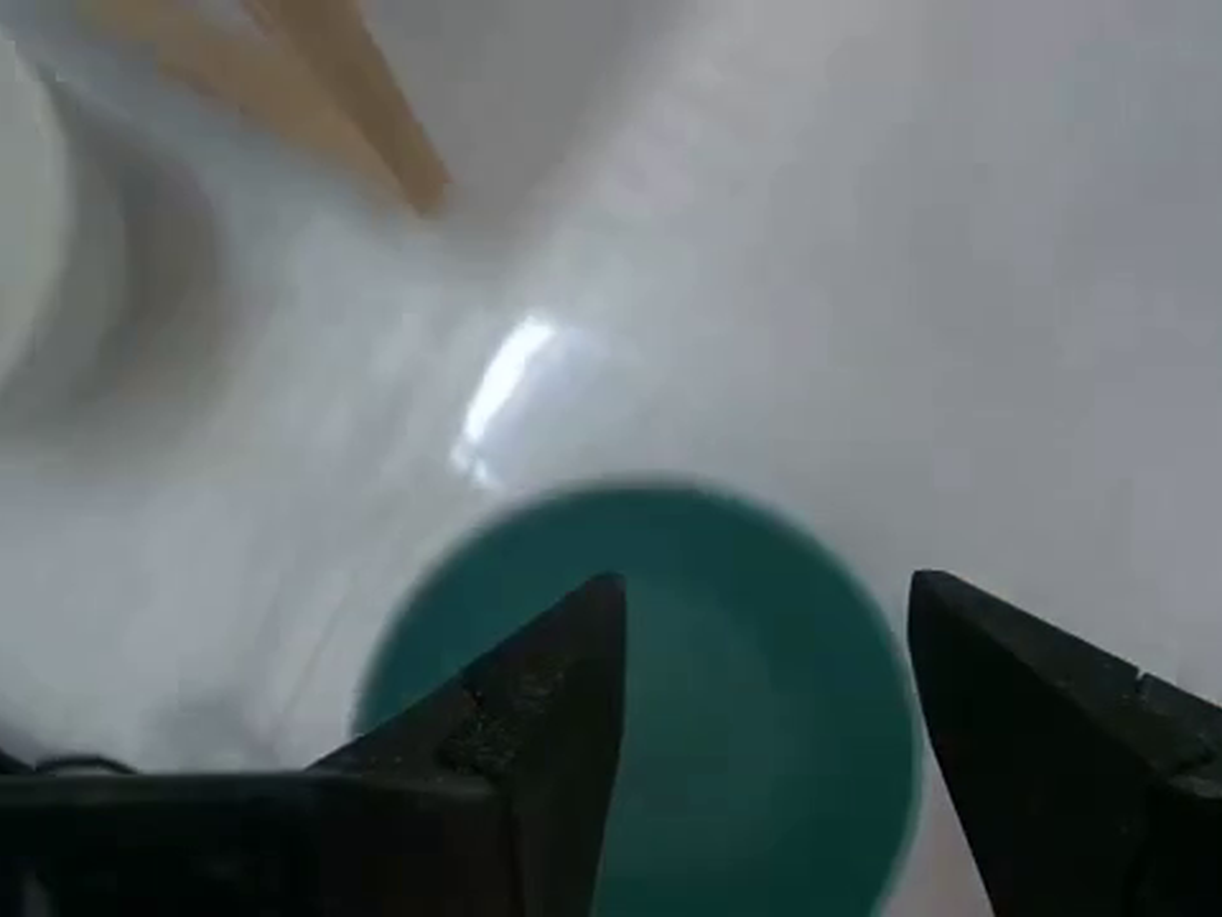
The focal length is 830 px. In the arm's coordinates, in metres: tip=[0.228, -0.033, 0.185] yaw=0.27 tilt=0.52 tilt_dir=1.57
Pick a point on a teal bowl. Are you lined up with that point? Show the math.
Teal bowl: pixel (770, 762)
Where the gripper would land: (651, 594)
Error right in the image ~ 0.039 m
Error up in the image ~ -0.055 m
Image right, in the arm's axes = (cos(yaw), sin(yaw)) = (cos(0.27), sin(0.27)) = (0.964, 0.267)
Image up, in the arm's axes = (-sin(yaw), cos(yaw)) = (-0.267, 0.964)
Move = error right * image right + error up * image up = 0.039 * (0.964, 0.267) + (-0.055) * (-0.267, 0.964) = (0.052, -0.043) m
New position = tip + move = (0.228, -0.033) + (0.052, -0.043) = (0.280, -0.076) m
Length of the move = sqrt(0.052**2 + (-0.043)**2) = 0.067 m
Lined up (within 0.02 m)? 0.067 >= 0.02, so no
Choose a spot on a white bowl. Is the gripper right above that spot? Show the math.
White bowl: pixel (1, 289)
Where the gripper would land: (651, 594)
Error right in the image ~ -0.230 m
Error up in the image ~ 0.107 m
Image right, in the arm's axes = (cos(yaw), sin(yaw)) = (cos(0.27), sin(0.27)) = (0.964, 0.267)
Image up, in the arm's axes = (-sin(yaw), cos(yaw)) = (-0.267, 0.964)
Move = error right * image right + error up * image up = -0.230 * (0.964, 0.267) + 0.107 * (-0.267, 0.964) = (-0.250, 0.042) m
New position = tip + move = (0.228, -0.033) + (-0.250, 0.042) = (-0.022, 0.009) m
Length of the move = sqrt((-0.250)**2 + 0.042**2) = 0.254 m
Lined up (within 0.02 m)? 0.254 >= 0.02, so no
